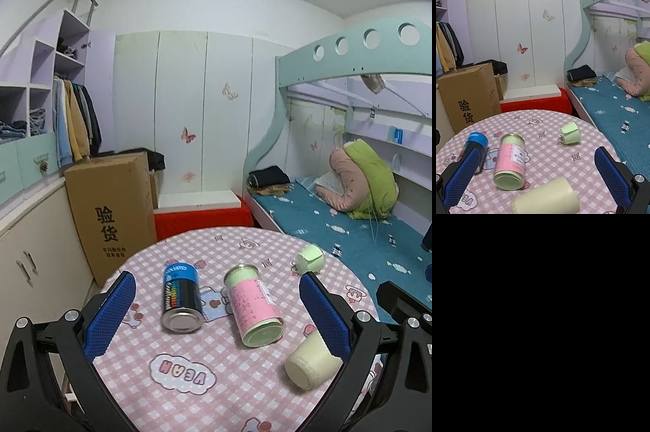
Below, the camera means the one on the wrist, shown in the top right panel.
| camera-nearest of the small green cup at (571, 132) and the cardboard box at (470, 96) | small green cup |
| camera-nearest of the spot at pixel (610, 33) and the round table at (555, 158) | round table at (555, 158) |
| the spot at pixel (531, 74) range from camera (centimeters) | 179.5 |
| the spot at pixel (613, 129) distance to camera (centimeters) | 89.1 |
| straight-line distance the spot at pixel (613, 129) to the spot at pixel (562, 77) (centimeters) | 112.2 |
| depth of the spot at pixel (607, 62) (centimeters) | 178.7 |
